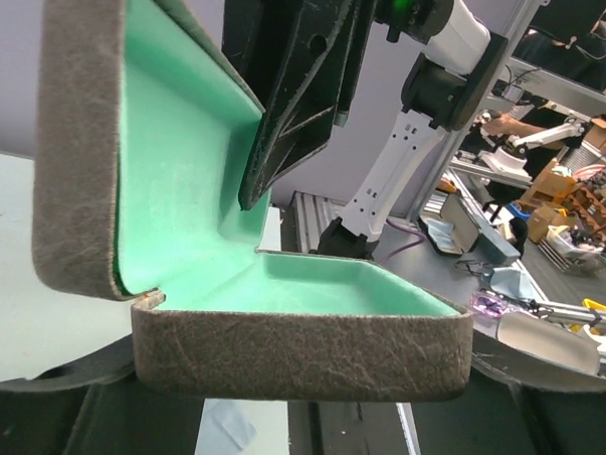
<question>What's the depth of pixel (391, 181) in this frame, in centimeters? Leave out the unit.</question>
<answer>55.9</answer>
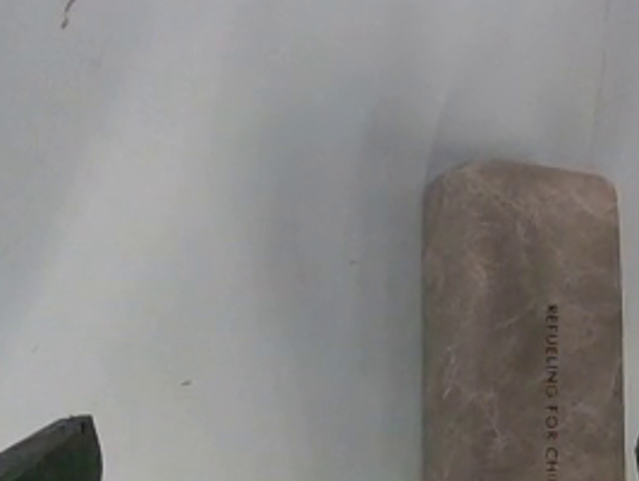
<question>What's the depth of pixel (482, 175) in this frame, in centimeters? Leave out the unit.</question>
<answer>31.0</answer>
